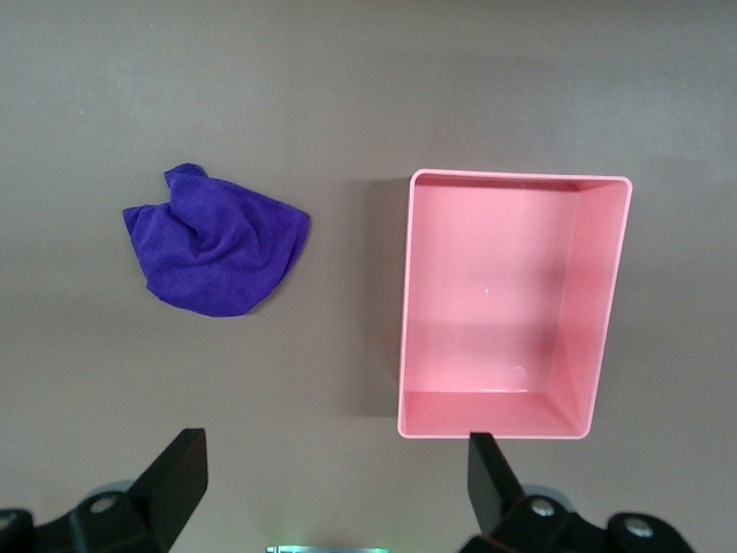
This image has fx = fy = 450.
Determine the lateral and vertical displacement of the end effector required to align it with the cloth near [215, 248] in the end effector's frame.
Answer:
176 millimetres left; 52 millimetres up
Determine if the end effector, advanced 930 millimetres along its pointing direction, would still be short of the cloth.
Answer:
No
